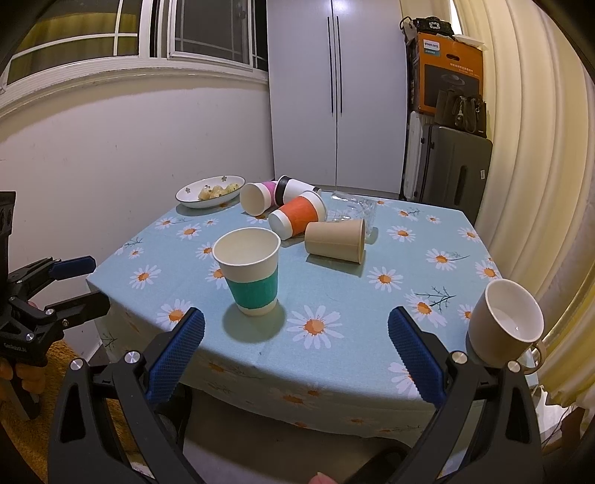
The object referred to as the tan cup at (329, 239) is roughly 9.0 centimeters long.
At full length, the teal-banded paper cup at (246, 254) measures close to 10.4 centimeters.
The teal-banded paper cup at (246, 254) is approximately 6.2 centimeters in width.
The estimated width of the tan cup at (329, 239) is 5.4 centimeters.
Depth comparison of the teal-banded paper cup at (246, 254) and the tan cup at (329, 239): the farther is the tan cup.
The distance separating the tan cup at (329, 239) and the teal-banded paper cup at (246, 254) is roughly 12.5 centimeters.
